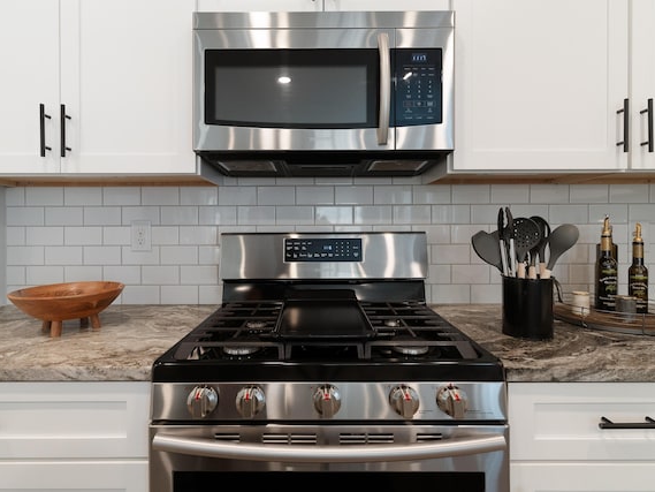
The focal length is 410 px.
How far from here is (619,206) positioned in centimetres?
164

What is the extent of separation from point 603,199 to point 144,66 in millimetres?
1750

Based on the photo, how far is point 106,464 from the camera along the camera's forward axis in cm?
97

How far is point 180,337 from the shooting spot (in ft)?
3.97

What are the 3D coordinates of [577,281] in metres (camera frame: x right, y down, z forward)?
(1.00, 0.14, 1.65)

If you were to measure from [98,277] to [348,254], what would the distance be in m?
1.00

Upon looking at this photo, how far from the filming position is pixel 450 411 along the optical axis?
2.97 ft

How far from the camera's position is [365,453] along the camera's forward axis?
869mm

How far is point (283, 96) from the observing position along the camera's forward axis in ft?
4.17

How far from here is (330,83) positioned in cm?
127

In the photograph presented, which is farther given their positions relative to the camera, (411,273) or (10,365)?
(411,273)

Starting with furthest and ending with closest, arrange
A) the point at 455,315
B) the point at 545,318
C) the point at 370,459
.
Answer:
the point at 455,315
the point at 545,318
the point at 370,459

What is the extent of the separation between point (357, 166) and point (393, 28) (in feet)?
1.47

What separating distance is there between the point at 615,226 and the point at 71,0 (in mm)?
2085

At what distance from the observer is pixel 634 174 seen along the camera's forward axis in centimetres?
143

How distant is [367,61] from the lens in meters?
1.27

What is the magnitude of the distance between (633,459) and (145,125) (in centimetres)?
160

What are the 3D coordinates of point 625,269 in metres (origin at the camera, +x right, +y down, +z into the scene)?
(1.19, 0.09, 1.64)

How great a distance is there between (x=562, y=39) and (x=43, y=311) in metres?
1.75

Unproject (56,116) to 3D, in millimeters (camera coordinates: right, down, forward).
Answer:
(-846, -403, 1299)

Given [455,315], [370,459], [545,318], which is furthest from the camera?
[455,315]

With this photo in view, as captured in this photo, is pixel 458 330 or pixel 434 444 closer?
pixel 434 444
